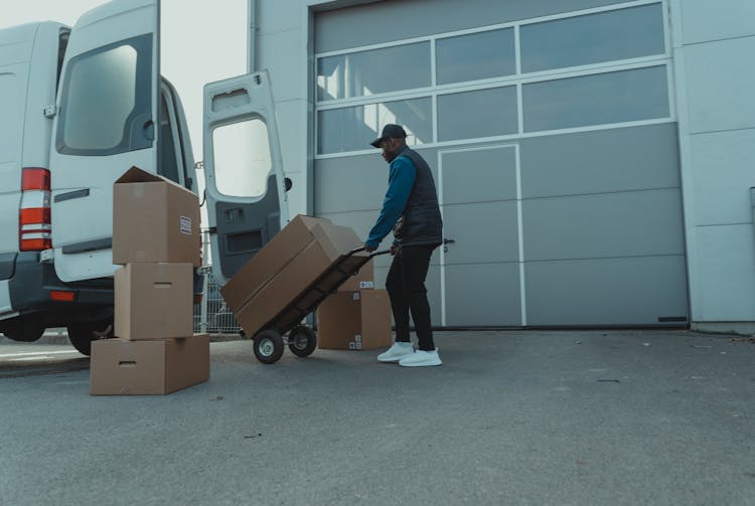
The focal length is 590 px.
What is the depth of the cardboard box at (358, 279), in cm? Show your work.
Edge pixels: (338, 291), (373, 259)
Actual size ≈ 43.0 cm
Apparent size = √((373 - 338)² + (291 - 259)²) = 47 px
Distance from the camera = focal length × actual size / apparent size = 590 × 43.0 / 47 = 539.8 cm
